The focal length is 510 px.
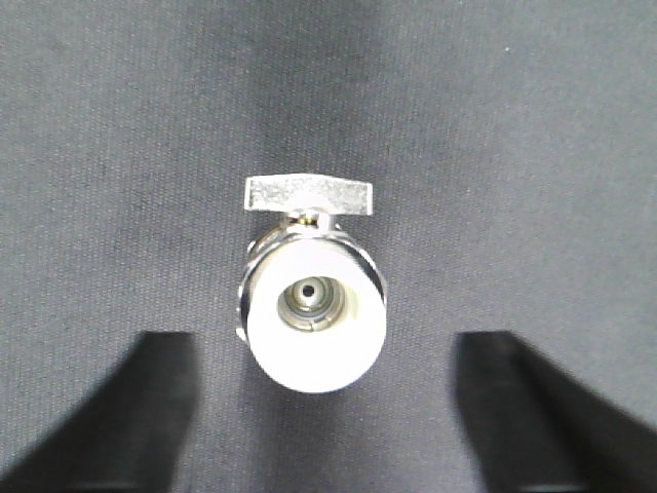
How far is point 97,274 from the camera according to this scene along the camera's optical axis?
0.221 meters

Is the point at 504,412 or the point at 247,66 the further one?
the point at 247,66

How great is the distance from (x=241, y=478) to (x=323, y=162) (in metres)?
0.157

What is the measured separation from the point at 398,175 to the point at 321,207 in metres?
0.067

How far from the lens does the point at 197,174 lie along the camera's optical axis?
22.2 cm

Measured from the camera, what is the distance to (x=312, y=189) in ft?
0.603

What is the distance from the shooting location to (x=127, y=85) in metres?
0.215

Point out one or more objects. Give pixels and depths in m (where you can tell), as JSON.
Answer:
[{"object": "metal valve", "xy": [313, 299]}, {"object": "dark grey woven conveyor belt", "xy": [512, 134], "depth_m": 0.243}]

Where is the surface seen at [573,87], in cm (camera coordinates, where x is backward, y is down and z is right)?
(-24.5, -6.8, 11.8)

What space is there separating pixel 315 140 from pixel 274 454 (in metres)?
0.152

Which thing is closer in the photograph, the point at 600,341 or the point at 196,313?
the point at 196,313

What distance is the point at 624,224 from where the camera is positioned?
10.08 inches

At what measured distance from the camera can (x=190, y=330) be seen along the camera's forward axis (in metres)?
0.230

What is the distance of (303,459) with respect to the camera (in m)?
0.250

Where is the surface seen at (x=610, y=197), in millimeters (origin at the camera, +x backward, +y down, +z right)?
(-254, -16, 140)

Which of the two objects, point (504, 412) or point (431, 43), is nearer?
point (504, 412)

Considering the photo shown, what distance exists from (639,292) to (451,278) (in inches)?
3.96

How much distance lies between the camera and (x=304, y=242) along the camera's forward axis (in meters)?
0.155
